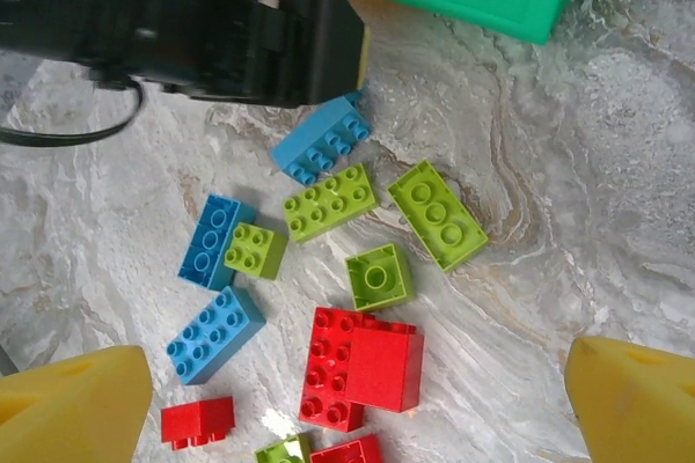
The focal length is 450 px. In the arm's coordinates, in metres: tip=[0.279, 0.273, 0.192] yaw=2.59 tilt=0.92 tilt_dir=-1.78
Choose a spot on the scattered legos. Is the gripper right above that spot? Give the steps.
Scattered legos: pixel (328, 203)
Going straight down, the gripper lands at: (490, 372)
Offset right in the picture ≈ -0.089 m
Offset up in the picture ≈ 0.108 m
Picture right, in the arm's axes = (cos(yaw), sin(yaw)) = (cos(2.59), sin(2.59)) = (-0.852, 0.524)
Picture up, in the arm's axes = (-sin(yaw), cos(yaw)) = (-0.524, -0.852)
Move = offset right × picture right + offset up × picture up = -0.089 × (-0.852, 0.524) + 0.108 × (-0.524, -0.852) = (0.019, -0.139) m
Target = tip + move = (0.279, 0.273) + (0.019, -0.139) = (0.298, 0.134) m
Length of the move = √(0.019² + (-0.139)²) = 0.140 m
Lined up (within 0.02 m)? 0.140 ≥ 0.02, so no
